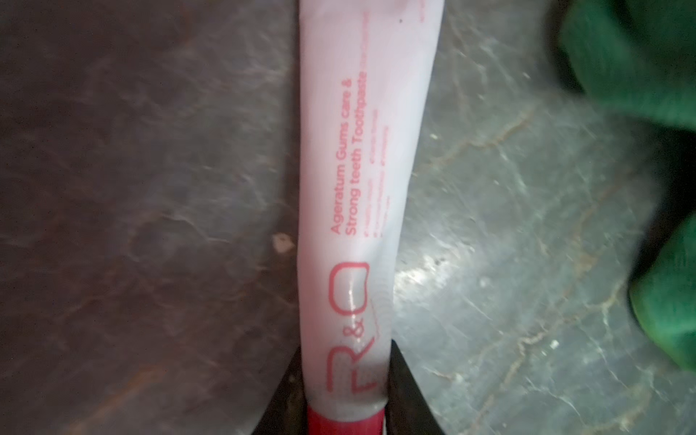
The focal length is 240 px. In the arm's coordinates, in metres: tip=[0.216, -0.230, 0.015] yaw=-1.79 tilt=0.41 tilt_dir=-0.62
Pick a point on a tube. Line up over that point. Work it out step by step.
Tube: pixel (368, 42)
Spot straight below the gripper: (346, 353)
Offset right in the image ≈ 0.007 m
Offset up in the image ≈ 0.105 m
Image right, in the arm's axes = (cos(yaw), sin(yaw)) = (cos(-1.79), sin(-1.79)) = (-0.217, -0.976)
Image up, in the arm's axes = (-sin(yaw), cos(yaw)) = (0.976, -0.217)
Move = offset right × image right + offset up × image up = 0.007 × (-0.217, -0.976) + 0.105 × (0.976, -0.217) = (0.101, -0.030) m
New position = tip + move = (0.216, -0.230) + (0.101, -0.030) = (0.317, -0.260) m
Distance to move = √(0.101² + (-0.030)²) = 0.105 m
Lined up to begin with (within 0.02 m)? 0.105 ≥ 0.02, so no
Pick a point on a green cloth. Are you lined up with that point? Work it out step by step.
Green cloth: pixel (627, 41)
Spot straight below the gripper: (346, 353)
Offset right in the image ≈ 0.096 m
Offset up in the image ≈ 0.106 m
Image right, in the arm's axes = (cos(yaw), sin(yaw)) = (cos(-1.79), sin(-1.79)) = (-0.217, -0.976)
Image up, in the arm's axes = (-sin(yaw), cos(yaw)) = (0.976, -0.217)
Move = offset right × image right + offset up × image up = 0.096 × (-0.217, -0.976) + 0.106 × (0.976, -0.217) = (0.083, -0.117) m
New position = tip + move = (0.216, -0.230) + (0.083, -0.117) = (0.299, -0.347) m
Distance to move = √(0.083² + (-0.117)²) = 0.143 m
Lined up (within 0.02 m)? 0.143 ≥ 0.02, so no
